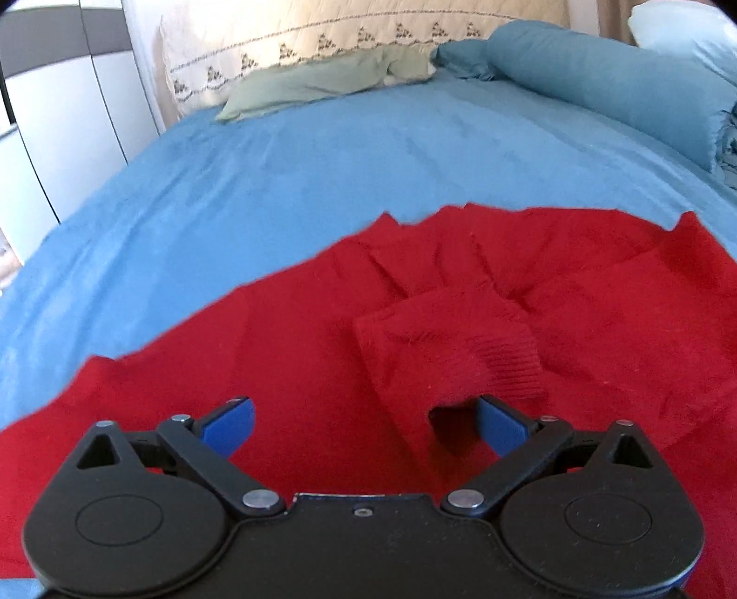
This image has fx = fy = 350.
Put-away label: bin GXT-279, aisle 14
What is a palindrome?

A palindrome is a word or phrase that reads the same forwards and backwards, such as "level".

Please report the distance between the lens and the blue bed seen at (x=274, y=173). In centimetres, please. No need to be exact.

42

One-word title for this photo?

Bedroom

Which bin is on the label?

Bin GXT-279

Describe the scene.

A black gripper with blue pads on its fingers is in front of a bed with blue bedding. A red knitted garment is spread out across the near part of the bed. Behind it are a pale green cushion, a rolled blue bundle and a cream patterned headboard area, with white and grey panels to the left.

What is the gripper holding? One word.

Nothing

